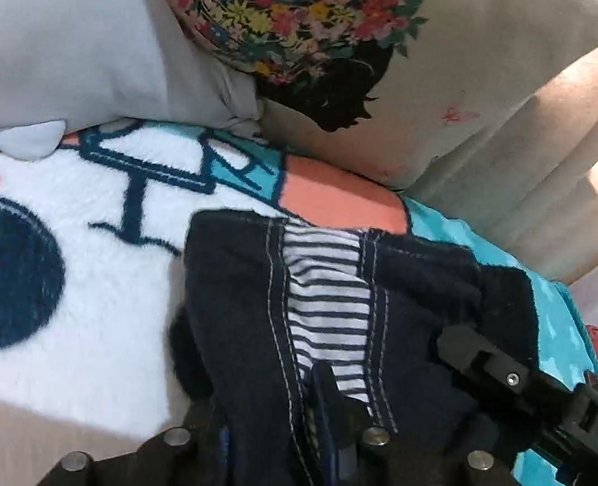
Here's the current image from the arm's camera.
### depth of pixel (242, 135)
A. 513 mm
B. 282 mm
B.

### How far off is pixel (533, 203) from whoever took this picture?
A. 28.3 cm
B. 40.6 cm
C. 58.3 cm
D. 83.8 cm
B.

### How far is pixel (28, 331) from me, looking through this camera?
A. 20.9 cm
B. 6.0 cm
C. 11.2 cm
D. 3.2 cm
C.

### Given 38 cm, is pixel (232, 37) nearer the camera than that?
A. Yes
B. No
A.

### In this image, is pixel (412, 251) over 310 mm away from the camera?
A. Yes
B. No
B.

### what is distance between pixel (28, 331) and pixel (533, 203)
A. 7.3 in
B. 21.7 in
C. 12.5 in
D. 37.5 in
B.

